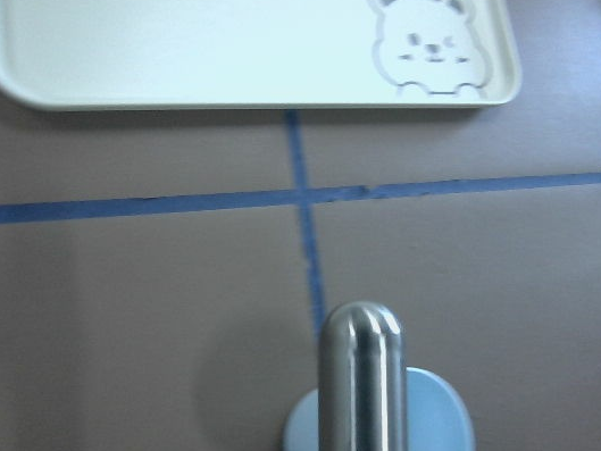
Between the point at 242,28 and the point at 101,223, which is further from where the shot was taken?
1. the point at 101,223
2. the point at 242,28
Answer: 2
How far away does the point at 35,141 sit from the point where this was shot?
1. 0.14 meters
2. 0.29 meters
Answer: 2
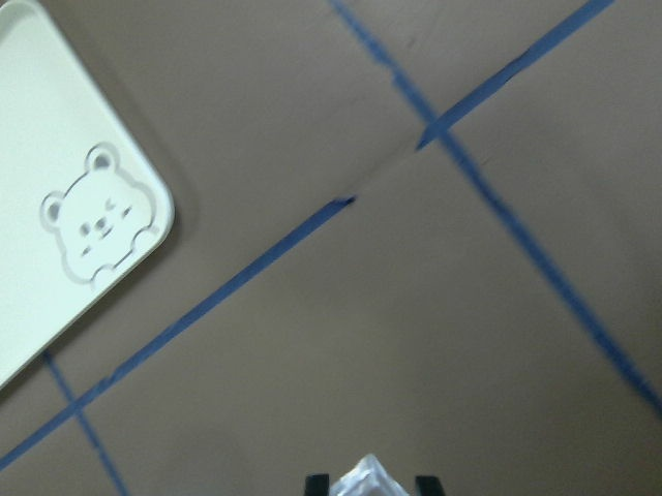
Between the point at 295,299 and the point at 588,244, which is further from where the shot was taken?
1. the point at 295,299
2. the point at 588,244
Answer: 1
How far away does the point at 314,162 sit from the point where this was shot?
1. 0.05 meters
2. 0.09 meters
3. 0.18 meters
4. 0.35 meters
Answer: 4
